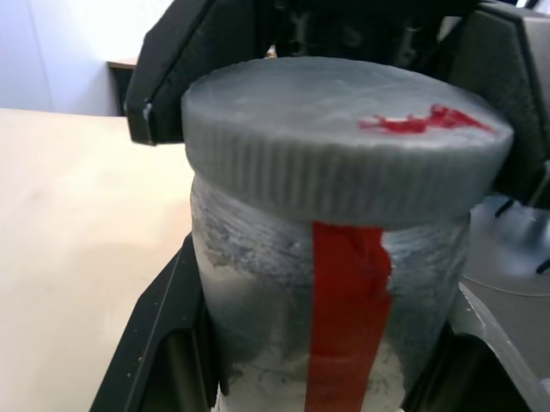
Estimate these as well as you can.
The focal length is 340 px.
i need the depth for the spot at pixel x=416, y=41
a: 8.3 centimetres
b: 14.9 centimetres
c: 26.8 centimetres
a
Give me the direct distance from the spot at pixel x=421, y=396 to the spot at pixel x=416, y=41.
a: 8.0 centimetres
b: 12.5 centimetres
a
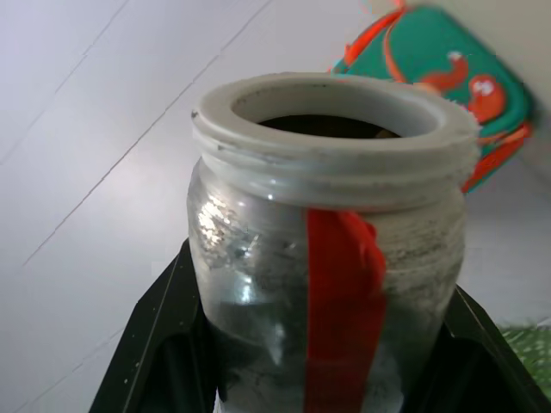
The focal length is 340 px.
i need the depth for the spot at pixel x=217, y=160
a: 10.4 centimetres
b: 5.7 centimetres
c: 18.8 centimetres
d: 3.1 centimetres
b
Give me the direct distance from the spot at pixel x=64, y=62 to the spot at pixel x=278, y=375.
a: 13.4 centimetres
b: 97.3 centimetres
c: 25.9 centimetres
d: 50.2 centimetres
b
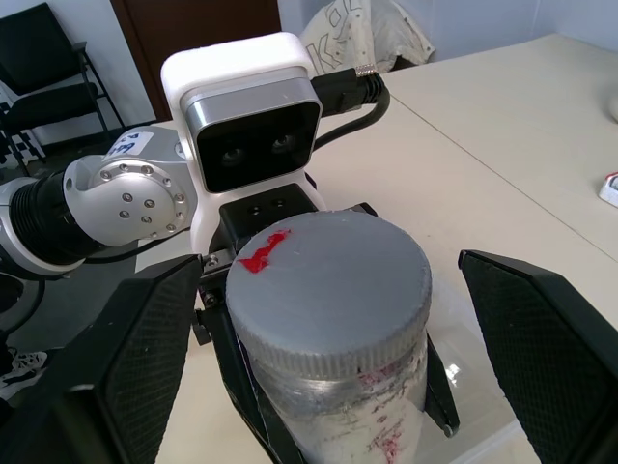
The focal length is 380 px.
i need the depth for the spot at pixel x=527, y=413
a: 7.4 centimetres
b: 17.1 centimetres
c: 11.3 centimetres
d: 4.9 centimetres
a
Give me the direct distance from the spot at pixel x=260, y=239 to the spot at pixel x=527, y=413.
a: 4.4 centimetres
b: 7.1 centimetres
b
